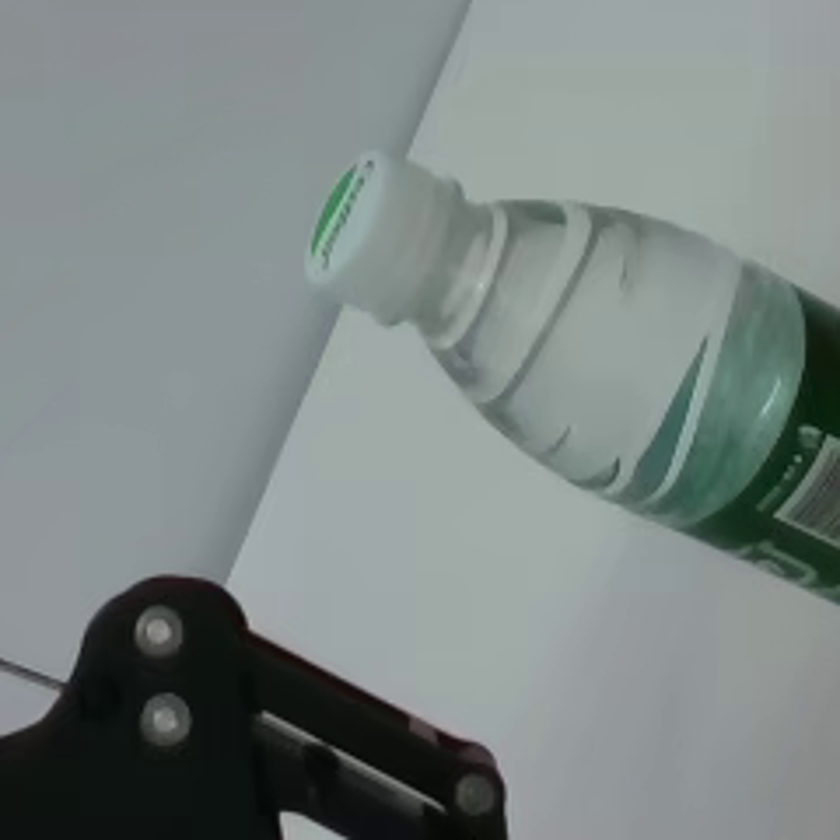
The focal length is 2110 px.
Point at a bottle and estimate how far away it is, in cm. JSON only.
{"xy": [673, 376], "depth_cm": 43.0}
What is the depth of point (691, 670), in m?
0.573
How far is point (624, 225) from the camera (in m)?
0.440
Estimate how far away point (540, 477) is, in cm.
69.7
